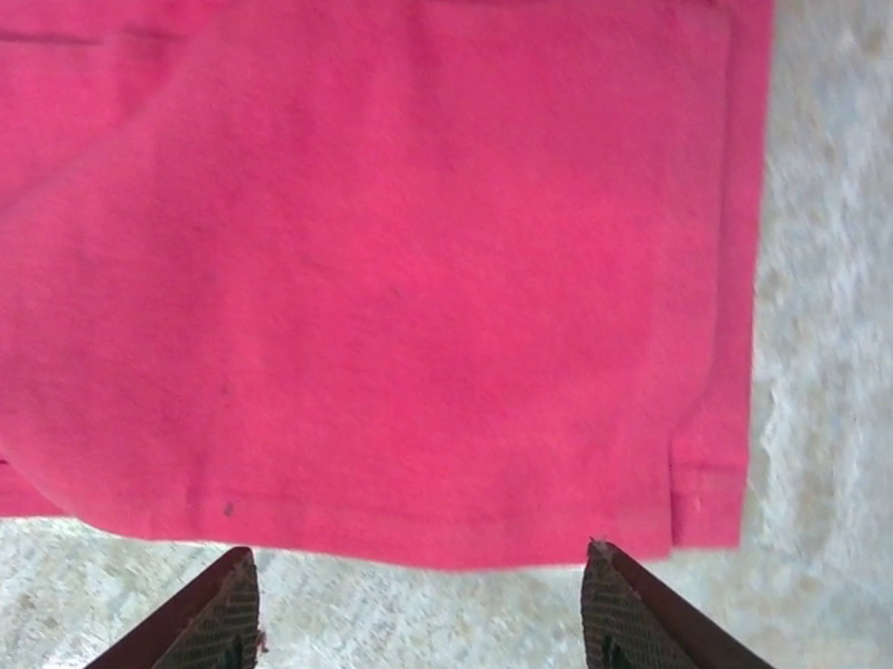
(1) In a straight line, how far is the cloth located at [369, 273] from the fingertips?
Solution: 5.9 inches
